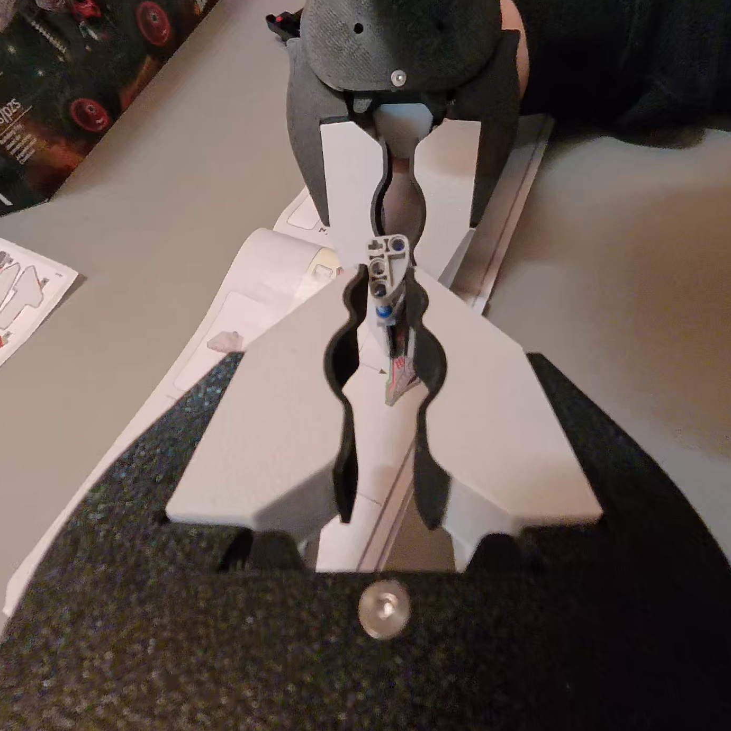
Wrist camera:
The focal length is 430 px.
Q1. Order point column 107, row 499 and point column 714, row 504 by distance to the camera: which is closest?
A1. point column 107, row 499

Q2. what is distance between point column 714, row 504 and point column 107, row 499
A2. approx. 200mm

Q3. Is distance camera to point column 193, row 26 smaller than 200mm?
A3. no

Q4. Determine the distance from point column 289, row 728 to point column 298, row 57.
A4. approx. 192mm

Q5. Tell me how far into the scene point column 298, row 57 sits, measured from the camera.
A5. approx. 156mm

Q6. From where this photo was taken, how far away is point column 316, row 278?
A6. approx. 217mm

